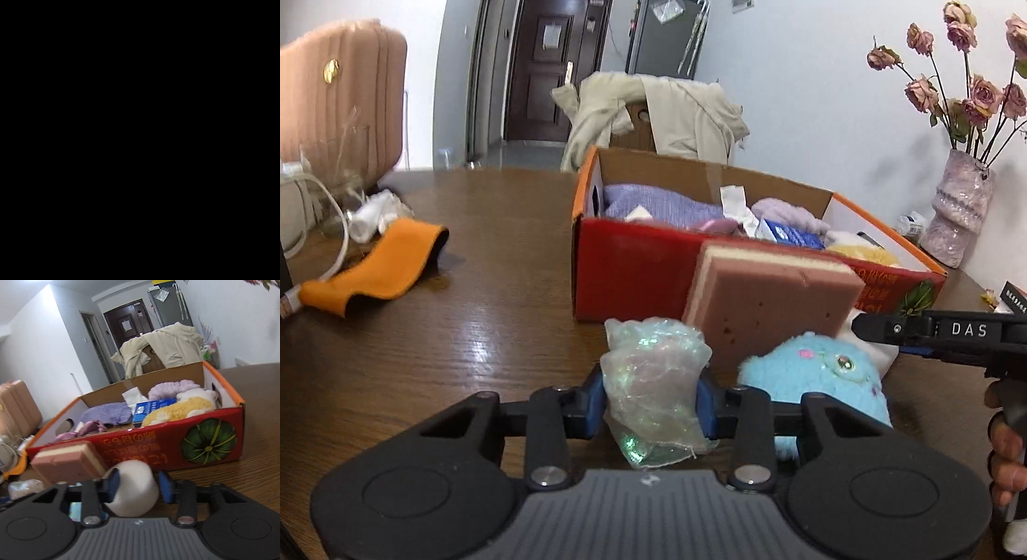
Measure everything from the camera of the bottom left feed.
Of the two, the point at (113, 529) and the point at (197, 403), the one nearest the camera is the point at (113, 529).
The camera's distance to the point at (117, 329) is greater than its distance to the point at (244, 335) by 128.3 in.
From the look of it, the point at (198, 342) is 33.0 in from the camera.
